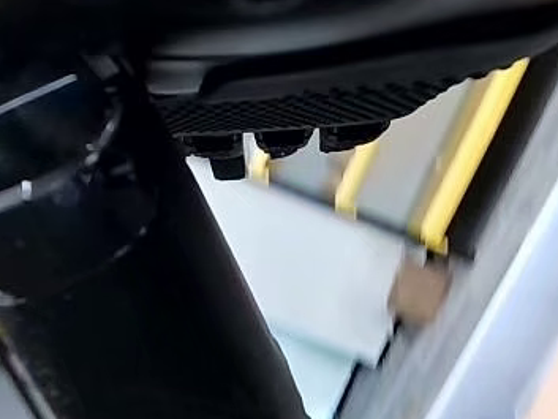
For this image, is the camera closer to pixel (x=231, y=169) or not, when compared with pixel (x=460, y=415)? -> Yes
Which of these two is further from the camera: pixel (x=199, y=94), pixel (x=506, y=362)? -> pixel (x=506, y=362)
Need depth of pixel (x=8, y=133) from the camera. [cm] -> 5.6
Work out how far pixel (x=231, y=169) is from pixel (x=460, y=415). [cm] -> 63.8
How far off is pixel (x=8, y=133) from pixel (x=199, y=94), in cm? -> 2.8
Could you estimate how far pixel (x=13, y=174) is from the camera, in cm? -> 5.8
